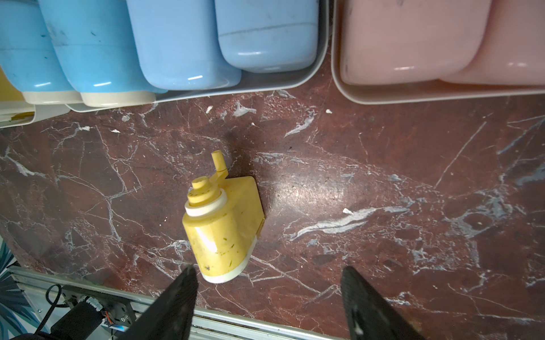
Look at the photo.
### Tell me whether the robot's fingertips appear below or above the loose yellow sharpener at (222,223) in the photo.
below

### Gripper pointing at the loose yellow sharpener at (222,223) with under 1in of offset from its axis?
no

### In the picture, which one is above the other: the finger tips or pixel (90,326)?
the finger tips

